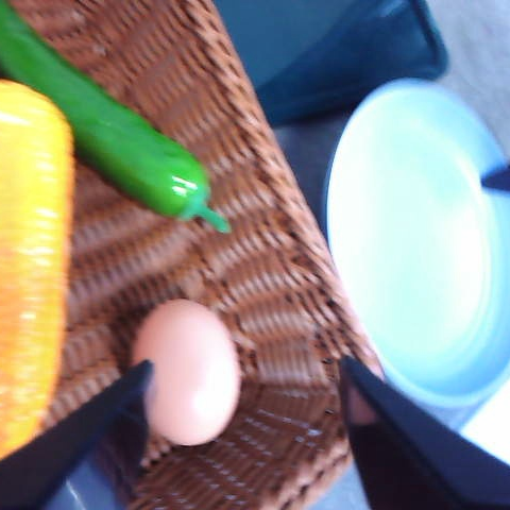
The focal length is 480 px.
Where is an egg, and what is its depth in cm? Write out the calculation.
Location: (193, 390)
Edge pixels: (170, 301), (206, 442)
Span in the image = √((206 - 170)² + (442 - 301)²) = 146 px
Actual span ≈ 6.0 cm
Depth = focal length × actual span / span in the image = 480 × 6.0 / 146 = 19.7 cm
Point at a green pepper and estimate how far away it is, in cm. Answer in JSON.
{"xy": [145, 162], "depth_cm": 21.1}
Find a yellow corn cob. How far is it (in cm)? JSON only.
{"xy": [0, 140], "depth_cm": 16.9}
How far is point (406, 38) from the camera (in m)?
0.385
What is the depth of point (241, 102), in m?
0.217
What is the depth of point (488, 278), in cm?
37.6
